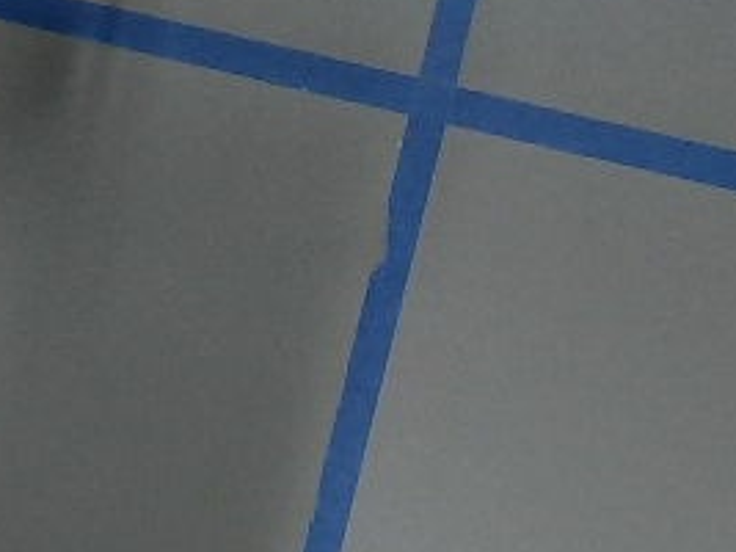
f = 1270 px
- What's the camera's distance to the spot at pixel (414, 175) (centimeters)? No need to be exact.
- 33 cm
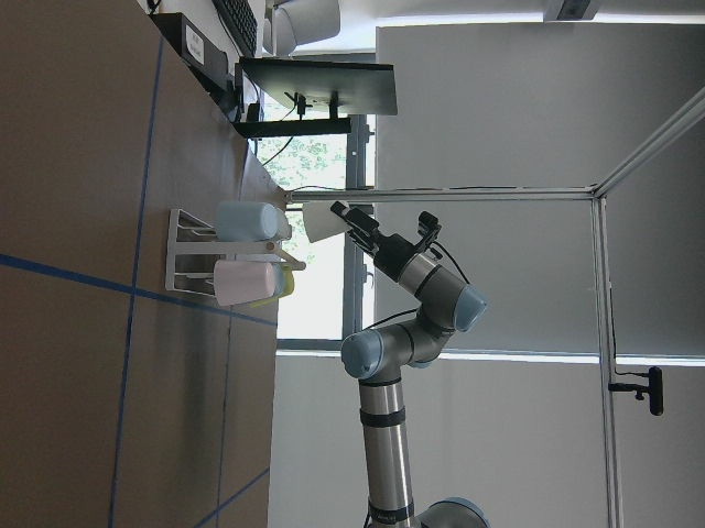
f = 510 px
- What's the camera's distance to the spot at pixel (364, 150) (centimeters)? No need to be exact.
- 297 cm
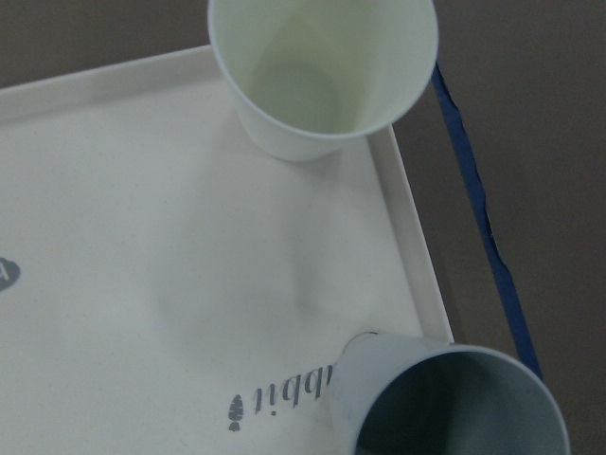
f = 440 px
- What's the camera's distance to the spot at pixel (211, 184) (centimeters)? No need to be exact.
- 22 cm
